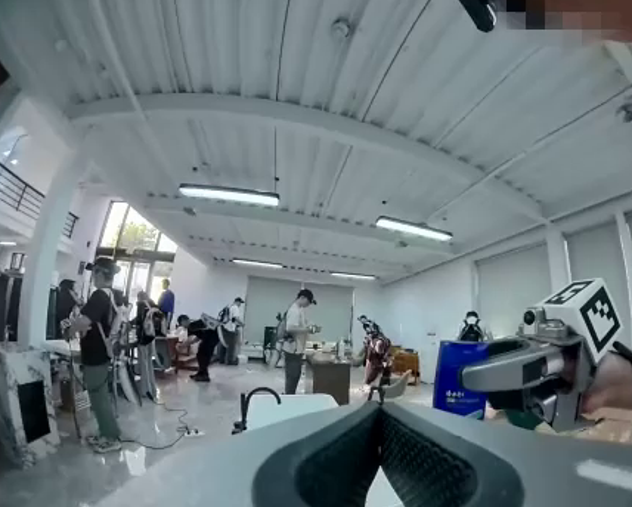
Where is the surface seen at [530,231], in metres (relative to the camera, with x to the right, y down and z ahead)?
(3.266, -0.521, 2.505)

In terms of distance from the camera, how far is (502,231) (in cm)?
286.6

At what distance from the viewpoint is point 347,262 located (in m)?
5.333

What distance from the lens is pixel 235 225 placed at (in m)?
4.490

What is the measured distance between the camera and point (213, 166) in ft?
8.951

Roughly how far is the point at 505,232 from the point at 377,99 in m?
2.936

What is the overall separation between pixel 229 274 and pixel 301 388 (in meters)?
3.530

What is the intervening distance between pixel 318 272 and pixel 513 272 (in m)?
4.209

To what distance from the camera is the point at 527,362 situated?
0.332 feet

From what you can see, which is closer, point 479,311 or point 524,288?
point 524,288

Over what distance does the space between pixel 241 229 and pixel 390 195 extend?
10.080 feet

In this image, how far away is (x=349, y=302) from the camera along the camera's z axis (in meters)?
5.218

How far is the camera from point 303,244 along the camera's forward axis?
5.117 meters

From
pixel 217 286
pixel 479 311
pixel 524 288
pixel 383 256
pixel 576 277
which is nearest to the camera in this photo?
pixel 576 277

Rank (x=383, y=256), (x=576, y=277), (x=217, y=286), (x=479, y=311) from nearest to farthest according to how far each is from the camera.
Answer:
(x=576, y=277) → (x=479, y=311) → (x=383, y=256) → (x=217, y=286)

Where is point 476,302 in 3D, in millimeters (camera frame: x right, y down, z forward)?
(3035, 854, 3464)

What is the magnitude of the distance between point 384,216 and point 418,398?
3107 mm

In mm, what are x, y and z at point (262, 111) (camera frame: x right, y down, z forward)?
(-464, -1129, 1737)

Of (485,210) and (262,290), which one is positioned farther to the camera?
(262,290)

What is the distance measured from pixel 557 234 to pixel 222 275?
697.7 centimetres

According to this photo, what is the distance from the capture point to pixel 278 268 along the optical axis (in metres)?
5.533

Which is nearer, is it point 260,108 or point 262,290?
point 260,108

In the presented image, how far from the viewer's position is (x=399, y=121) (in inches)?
70.60
